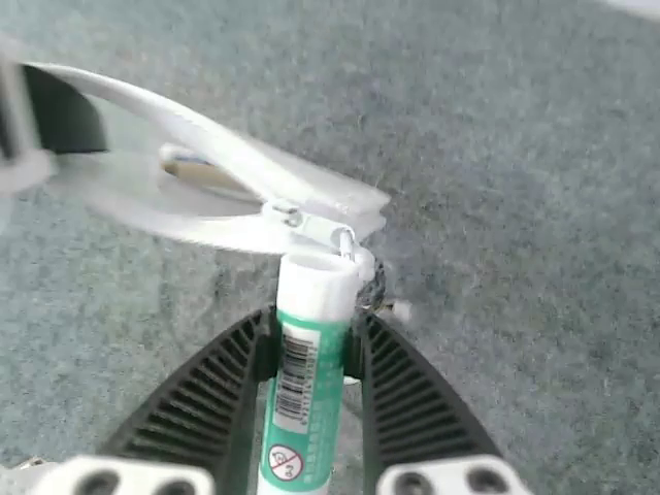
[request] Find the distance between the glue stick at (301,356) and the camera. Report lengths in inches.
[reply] 4.9 inches
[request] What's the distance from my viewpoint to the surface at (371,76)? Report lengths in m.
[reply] 0.396 metres
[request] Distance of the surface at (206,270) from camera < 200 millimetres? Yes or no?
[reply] no
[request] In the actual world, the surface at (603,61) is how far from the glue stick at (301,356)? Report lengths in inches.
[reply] 15.6 inches
